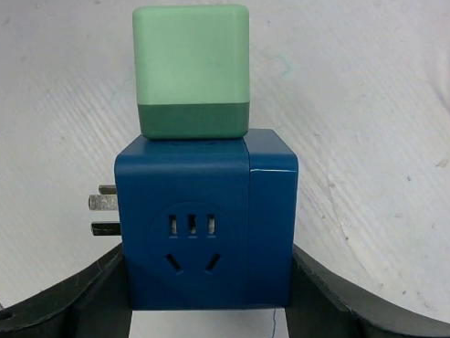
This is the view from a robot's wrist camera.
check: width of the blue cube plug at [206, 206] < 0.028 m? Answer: nope
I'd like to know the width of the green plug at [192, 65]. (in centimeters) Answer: approx. 3.9 cm
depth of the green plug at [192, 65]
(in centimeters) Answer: approx. 12.3 cm
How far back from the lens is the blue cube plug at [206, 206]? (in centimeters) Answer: approx. 11.5 cm
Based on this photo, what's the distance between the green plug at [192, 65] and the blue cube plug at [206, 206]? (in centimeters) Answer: approx. 5.0 cm
